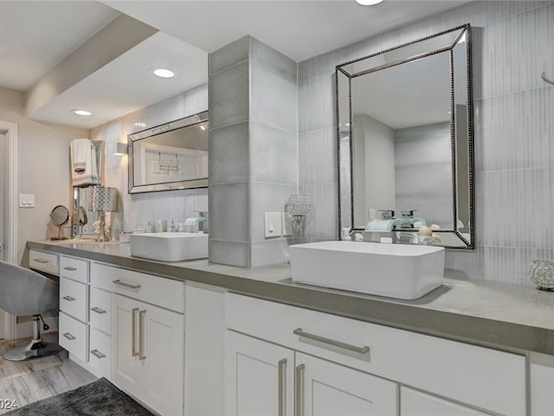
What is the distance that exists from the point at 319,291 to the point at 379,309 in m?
0.20

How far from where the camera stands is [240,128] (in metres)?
1.69

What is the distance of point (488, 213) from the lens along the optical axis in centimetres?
133

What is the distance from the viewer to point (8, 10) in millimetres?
2054

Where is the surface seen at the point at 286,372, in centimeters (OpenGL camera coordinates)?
(3, -57, -120)

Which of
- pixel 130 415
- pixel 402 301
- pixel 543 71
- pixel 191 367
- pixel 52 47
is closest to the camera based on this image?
pixel 402 301

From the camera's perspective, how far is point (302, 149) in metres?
1.92

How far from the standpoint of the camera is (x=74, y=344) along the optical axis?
240 centimetres

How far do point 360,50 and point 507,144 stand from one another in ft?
2.68

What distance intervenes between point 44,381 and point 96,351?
1.74 ft

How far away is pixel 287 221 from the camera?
1.85m

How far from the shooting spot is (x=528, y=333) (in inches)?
30.5

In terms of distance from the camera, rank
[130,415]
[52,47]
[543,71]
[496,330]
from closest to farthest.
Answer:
[496,330]
[543,71]
[130,415]
[52,47]

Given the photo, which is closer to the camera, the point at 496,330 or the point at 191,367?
the point at 496,330

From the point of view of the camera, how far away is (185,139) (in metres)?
2.55

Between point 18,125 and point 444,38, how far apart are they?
3.66 meters

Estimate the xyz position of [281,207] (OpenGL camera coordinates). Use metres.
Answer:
(0.03, 0.01, -1.83)

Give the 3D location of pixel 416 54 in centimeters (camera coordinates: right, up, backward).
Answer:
(61, 67, -150)

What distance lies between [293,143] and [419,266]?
1098 millimetres

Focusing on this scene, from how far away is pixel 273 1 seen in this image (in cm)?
141

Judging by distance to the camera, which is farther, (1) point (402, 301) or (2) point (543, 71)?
(2) point (543, 71)

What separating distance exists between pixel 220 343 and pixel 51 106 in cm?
273
